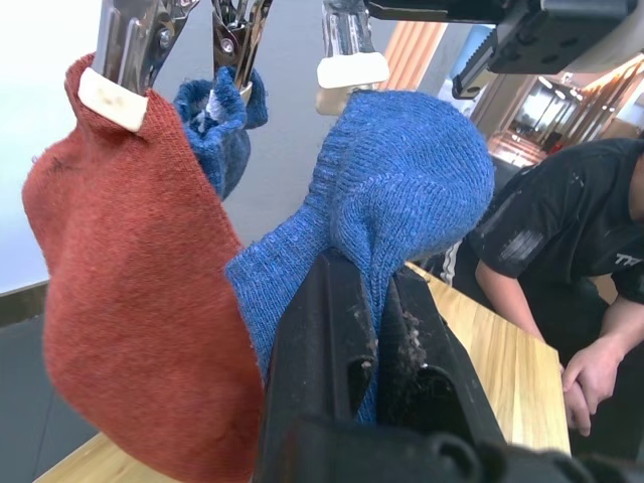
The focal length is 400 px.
1. Tell me how far into the scene the small blue sock near (224, 125) sits, measured from the camera. Reply in plain English.
The camera is separated from the small blue sock near (224, 125) by 0.121 metres.
2. From the camera's point of view, which is nearer: the white-tipped end clip near (350, 69) or the black shirt near (564, 230)? Reply in plain English.
Of the white-tipped end clip near (350, 69) and the black shirt near (564, 230), the shallower in depth is the white-tipped end clip.
3. Less than 0.1 metres from the camera: is that where the point at (410, 374) is?
Yes
4. Estimate the distance between the camera and the point at (204, 382). Reply in plain English.
Measured from the camera, the point at (204, 382) is 0.130 metres away.
5. Please identify which of the point at (418, 180) and the point at (172, 288) is nearest the camera. Reply in plain English.
Comparing how far the point at (418, 180) and the point at (172, 288) are from the camera, the nearer is the point at (418, 180).
6. What depth does the camera see the point at (306, 312) at? Reply in plain English.
The estimated depth of the point at (306, 312) from the camera is 0.069 metres.
7. What's the depth to the point at (174, 287)? Reply in plain English.
From the viewpoint of this photo, the point at (174, 287) is 0.122 metres away.
8. Work out how far the white-tipped end clip near (350, 69) is from the black shirt near (564, 230). Reply in plain English.
Between the white-tipped end clip near (350, 69) and the black shirt near (564, 230), the distance is 0.887 metres.
